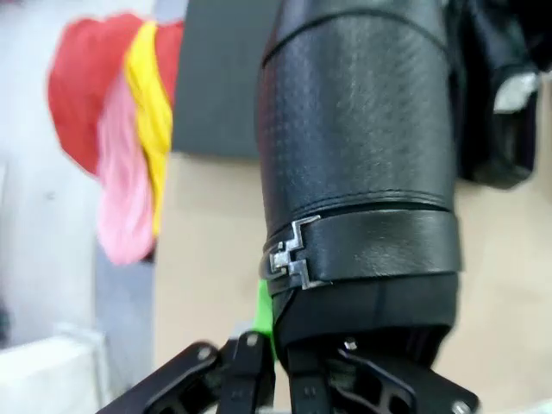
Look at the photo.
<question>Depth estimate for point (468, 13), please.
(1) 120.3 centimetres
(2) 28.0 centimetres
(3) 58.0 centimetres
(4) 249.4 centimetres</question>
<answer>2</answer>
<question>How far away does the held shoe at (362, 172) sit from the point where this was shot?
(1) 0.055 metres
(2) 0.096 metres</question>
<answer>2</answer>
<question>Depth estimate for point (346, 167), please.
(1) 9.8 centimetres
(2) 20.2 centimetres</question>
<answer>1</answer>
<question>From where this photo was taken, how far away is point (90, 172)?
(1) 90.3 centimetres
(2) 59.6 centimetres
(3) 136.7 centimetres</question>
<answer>1</answer>
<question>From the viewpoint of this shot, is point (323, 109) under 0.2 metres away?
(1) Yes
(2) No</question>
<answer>1</answer>
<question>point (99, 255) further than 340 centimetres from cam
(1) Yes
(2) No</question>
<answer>2</answer>
